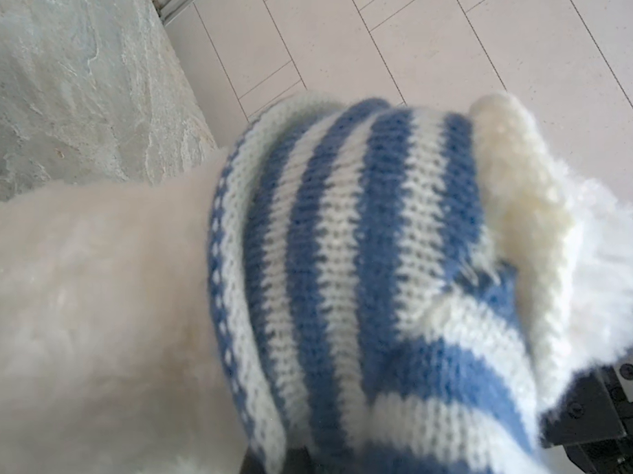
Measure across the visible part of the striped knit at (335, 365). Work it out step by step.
Actual span ≈ 4.9 cm
Opposite edges: (234, 396), (514, 311)
Apparent span = √((514 − 234)² + (396 − 311)²) = 293 px
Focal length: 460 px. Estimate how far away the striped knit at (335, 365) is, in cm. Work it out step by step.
Depth = focal length × actual span / apparent span = 460 × 4.9 / 293 = 7.7 cm
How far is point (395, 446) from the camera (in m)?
0.071
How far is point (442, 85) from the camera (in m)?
0.713
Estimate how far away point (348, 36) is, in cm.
76.6
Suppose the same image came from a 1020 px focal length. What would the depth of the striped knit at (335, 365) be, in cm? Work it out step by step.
Depth = focal length × actual span / apparent span = 1020 × 4.9 / 293 = 17.1 cm
